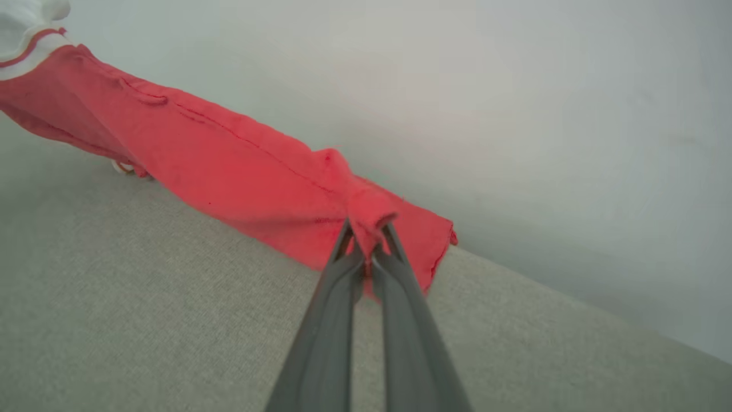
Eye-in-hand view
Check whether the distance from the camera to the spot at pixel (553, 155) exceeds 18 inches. no
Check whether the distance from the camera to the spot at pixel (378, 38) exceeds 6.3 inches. yes
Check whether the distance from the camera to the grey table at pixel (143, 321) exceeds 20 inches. no
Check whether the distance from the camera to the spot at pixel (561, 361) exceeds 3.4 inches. yes
